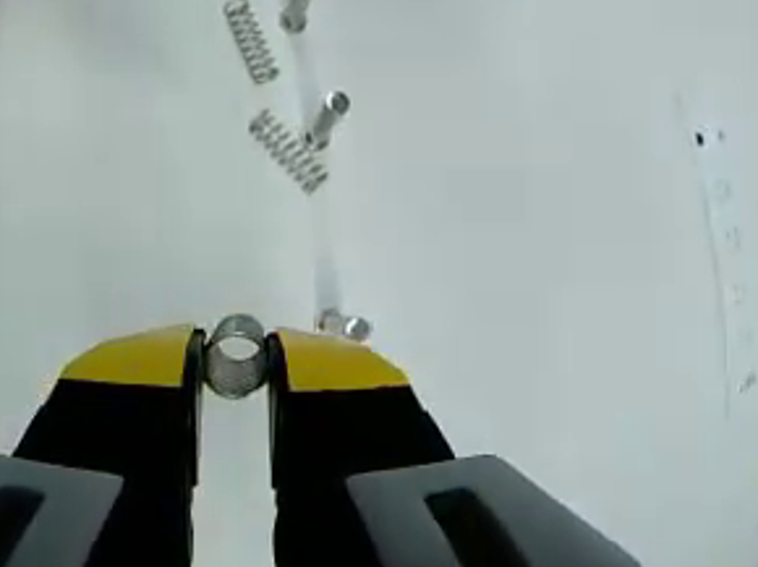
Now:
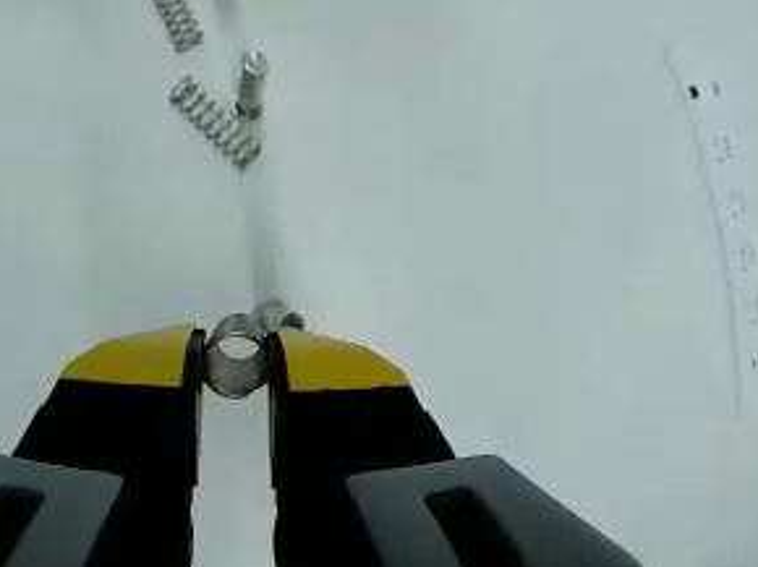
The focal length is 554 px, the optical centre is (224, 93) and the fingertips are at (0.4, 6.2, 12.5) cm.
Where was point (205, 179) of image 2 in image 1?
[279, 201]
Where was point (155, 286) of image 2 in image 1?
[227, 294]
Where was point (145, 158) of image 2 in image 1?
[220, 181]
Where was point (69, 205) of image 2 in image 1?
[150, 220]
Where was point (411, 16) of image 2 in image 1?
[459, 61]
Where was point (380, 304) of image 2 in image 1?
[420, 317]
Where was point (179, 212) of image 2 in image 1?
[252, 230]
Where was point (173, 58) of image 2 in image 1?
[251, 90]
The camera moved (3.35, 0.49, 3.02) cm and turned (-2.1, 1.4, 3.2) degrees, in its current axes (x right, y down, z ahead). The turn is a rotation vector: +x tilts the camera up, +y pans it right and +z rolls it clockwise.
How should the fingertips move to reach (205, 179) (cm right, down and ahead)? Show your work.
Match in image 1: (279, 201)
Lens distortion: small
Without the rotation = (279, 201) rotated by (2.1, -1.4, -3.2) degrees = (270, 177)
Disparity in x = 270 − 205 = 65 px
Pixels from centre = 270 − 224 = 46 px
Depth = (focal length × move right − pixels from centre × move ahead) ÷ disparity = (554 × 3.35 − 46 × 3.02) ÷ 65 = (1855.9 − 138.92) ÷ 65 = 1716.98 ÷ 65 = 26.4 cm
Right of the camera = (x − centre x) × depth ÷ focal length = (205 − 224) × 26.4 ÷ 554 = -0.9 cm
Down from the camera = (y − centre y) × depth ÷ focal length = (179 − 93) × 26.4 ÷ 554 = 4.1 cm
From the fingertips = (right, down, depth) − fingertips = (-0.9, 4.1, 26.4) − (0.4, 6.2, 12.5) = (-1.3, -2.1, 13.9) cm
Between the fingers? no
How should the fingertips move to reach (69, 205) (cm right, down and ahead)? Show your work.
Match in image 1: (150, 220)
Lens distortion: too large to triangulate
Estimated depth ≈ 26.0 cm
Right of the camera ≈ -7.6 cm
Down from the camera ≈ 5.5 cm
From the fingertips = (right, down, depth) − fingertips = (-7.6, 5.5, 26.0) − (0.4, 6.2, 12.5) = (-8.0, -0.7, 13.5) cm
Between the fingers? no
